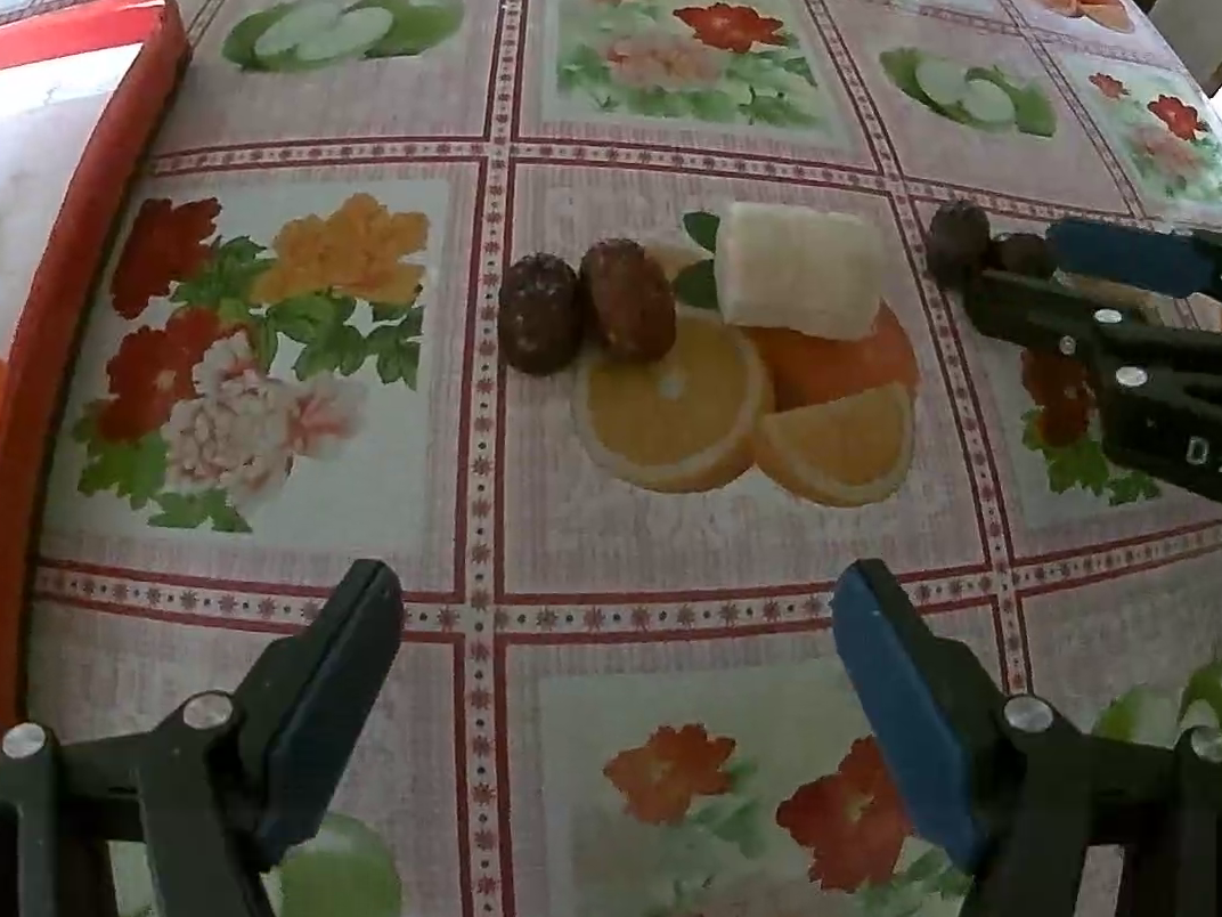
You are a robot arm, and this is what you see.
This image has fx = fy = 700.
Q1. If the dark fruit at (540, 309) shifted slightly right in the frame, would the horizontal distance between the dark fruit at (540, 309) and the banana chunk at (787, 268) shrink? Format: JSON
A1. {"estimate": "yes"}

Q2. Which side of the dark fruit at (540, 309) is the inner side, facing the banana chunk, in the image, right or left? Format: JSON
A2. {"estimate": "right"}

